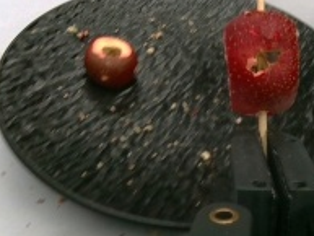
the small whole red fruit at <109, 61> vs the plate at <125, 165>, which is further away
The small whole red fruit.
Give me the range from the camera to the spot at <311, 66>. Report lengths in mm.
About 227 mm.
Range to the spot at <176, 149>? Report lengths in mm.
About 182 mm.
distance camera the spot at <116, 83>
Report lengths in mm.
About 211 mm.
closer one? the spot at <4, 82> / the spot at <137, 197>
The spot at <137, 197>.
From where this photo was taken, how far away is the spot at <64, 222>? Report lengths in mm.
About 165 mm.
